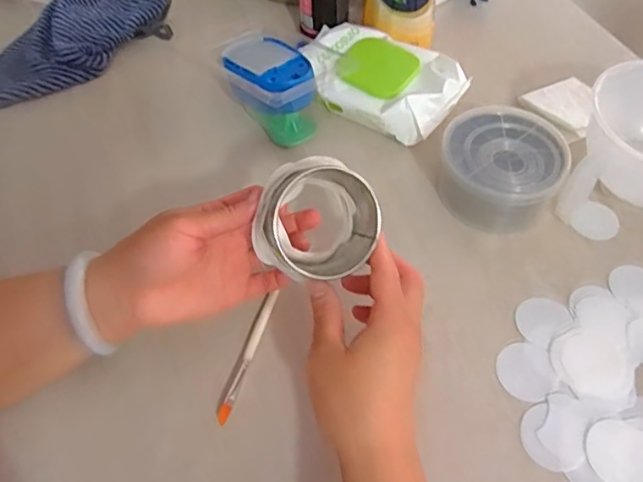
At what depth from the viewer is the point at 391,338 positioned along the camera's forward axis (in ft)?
1.090

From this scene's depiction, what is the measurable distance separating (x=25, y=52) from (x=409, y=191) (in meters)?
0.482

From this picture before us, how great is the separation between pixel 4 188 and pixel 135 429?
1.038ft

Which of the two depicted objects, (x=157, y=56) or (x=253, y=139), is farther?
(x=157, y=56)

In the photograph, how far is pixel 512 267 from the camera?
0.488 m

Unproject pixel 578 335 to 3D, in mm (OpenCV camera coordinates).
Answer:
(214, 79, 437)

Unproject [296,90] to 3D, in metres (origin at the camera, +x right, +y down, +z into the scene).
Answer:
(-0.021, -0.136, 0.495)

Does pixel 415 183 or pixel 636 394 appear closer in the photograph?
pixel 636 394

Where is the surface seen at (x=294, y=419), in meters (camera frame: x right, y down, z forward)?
(-0.020, 0.134, 0.408)

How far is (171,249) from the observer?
379 mm

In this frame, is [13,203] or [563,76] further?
[563,76]

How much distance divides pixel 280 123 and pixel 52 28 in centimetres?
31.6

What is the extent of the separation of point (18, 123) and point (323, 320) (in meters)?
0.452

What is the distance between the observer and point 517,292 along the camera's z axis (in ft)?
1.543

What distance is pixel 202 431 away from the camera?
409mm

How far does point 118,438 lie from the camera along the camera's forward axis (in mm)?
406

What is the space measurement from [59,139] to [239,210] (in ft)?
1.036

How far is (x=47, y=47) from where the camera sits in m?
0.655

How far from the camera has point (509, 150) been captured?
1.624ft

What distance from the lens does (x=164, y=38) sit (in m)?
0.669

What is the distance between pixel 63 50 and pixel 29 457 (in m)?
0.461

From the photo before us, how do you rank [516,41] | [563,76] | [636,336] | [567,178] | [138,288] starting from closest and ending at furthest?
1. [138,288]
2. [636,336]
3. [567,178]
4. [563,76]
5. [516,41]

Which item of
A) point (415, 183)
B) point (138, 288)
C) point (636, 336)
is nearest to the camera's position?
point (138, 288)
